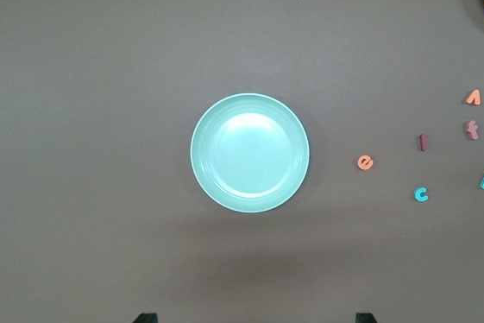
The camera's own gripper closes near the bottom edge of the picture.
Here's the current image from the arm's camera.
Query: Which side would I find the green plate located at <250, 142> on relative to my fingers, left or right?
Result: Left, judging by the image.
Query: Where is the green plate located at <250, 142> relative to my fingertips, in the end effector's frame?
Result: Move the gripper 3.8 cm to the left, 11.3 cm up and 41.6 cm forward.
